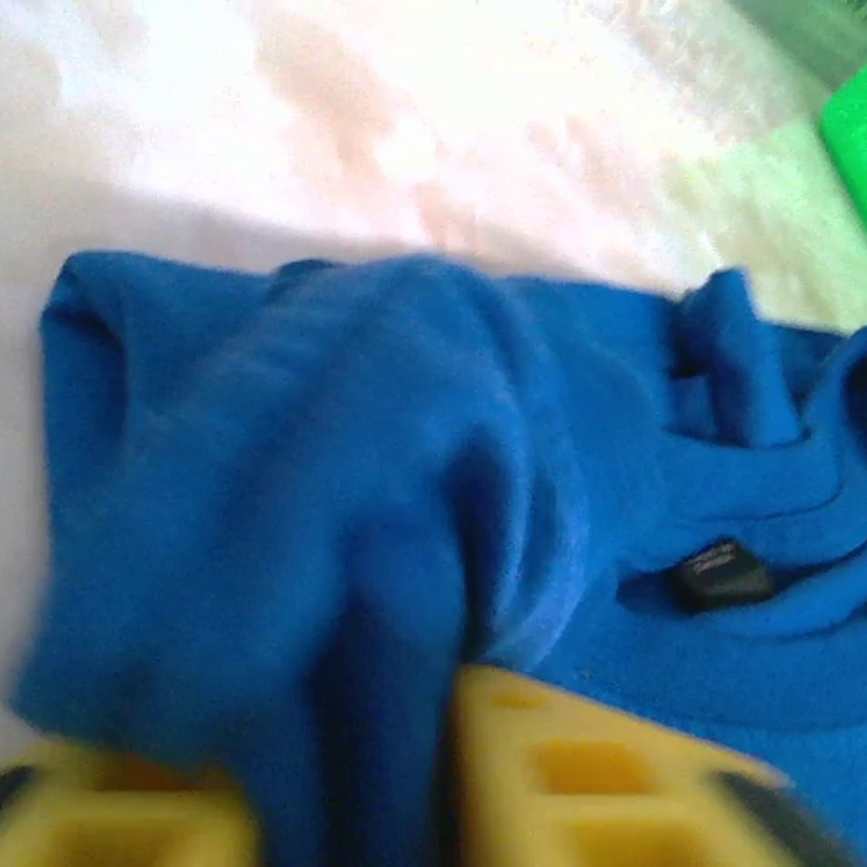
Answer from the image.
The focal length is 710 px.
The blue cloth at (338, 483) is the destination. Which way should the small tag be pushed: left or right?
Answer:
Left
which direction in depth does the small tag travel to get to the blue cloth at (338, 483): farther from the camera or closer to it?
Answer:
Closer
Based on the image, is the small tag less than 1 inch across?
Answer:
Yes
